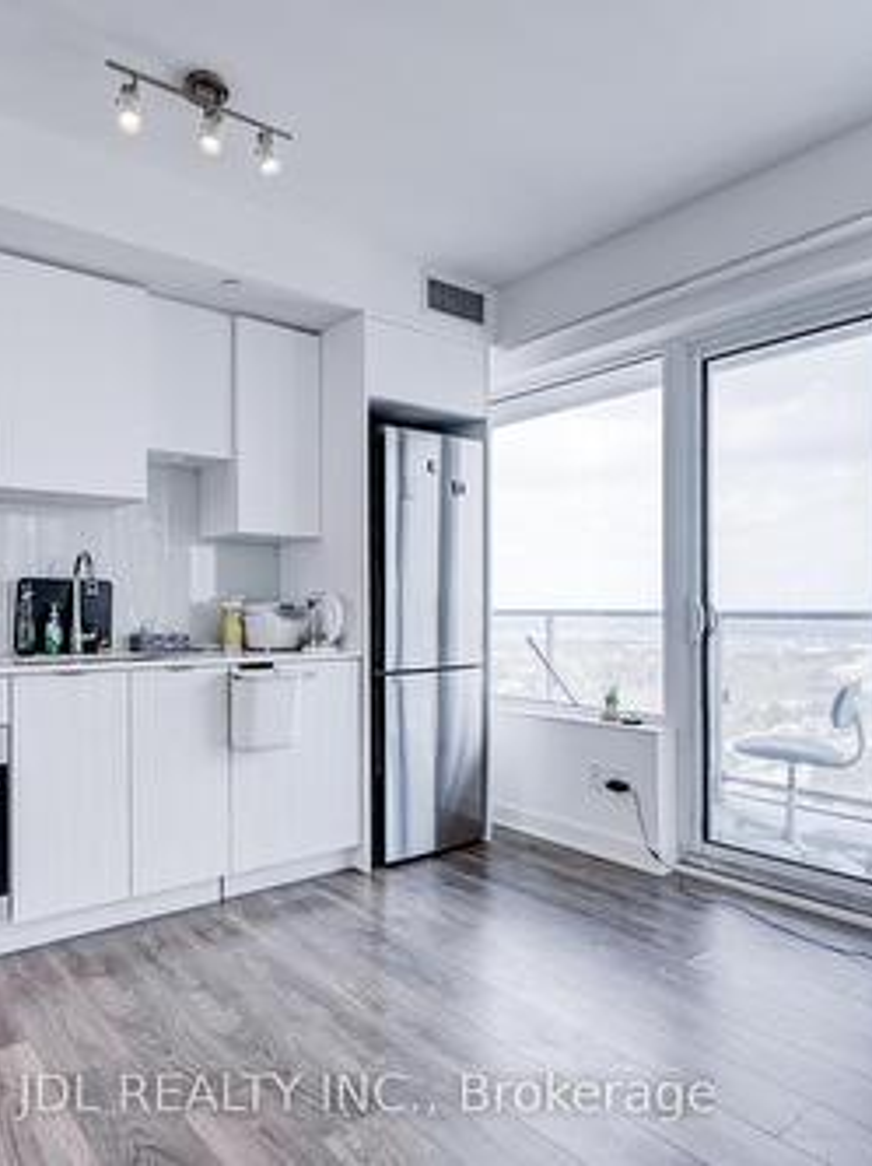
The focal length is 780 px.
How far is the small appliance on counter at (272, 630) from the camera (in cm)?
343.2
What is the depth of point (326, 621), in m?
3.449
